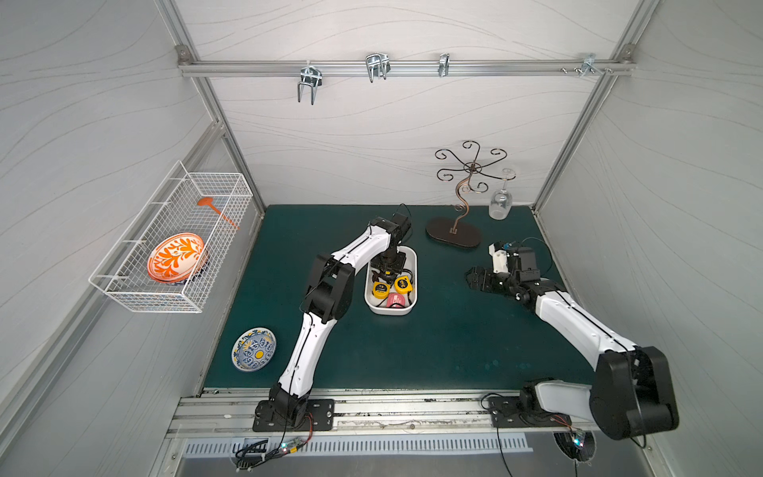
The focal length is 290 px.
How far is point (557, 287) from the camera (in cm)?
62.5
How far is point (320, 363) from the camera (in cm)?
67.0
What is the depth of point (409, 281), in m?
0.987
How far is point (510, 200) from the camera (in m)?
0.934
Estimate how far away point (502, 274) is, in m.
0.772
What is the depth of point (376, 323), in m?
0.922
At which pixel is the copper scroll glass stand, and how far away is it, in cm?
(443, 230), 113.6 cm
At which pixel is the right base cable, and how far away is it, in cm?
(484, 396), 76.3 cm
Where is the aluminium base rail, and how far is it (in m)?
(510, 407), 0.763 m
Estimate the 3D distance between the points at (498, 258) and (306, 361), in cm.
54.9
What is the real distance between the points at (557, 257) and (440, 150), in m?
0.642
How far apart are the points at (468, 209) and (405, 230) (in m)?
0.287
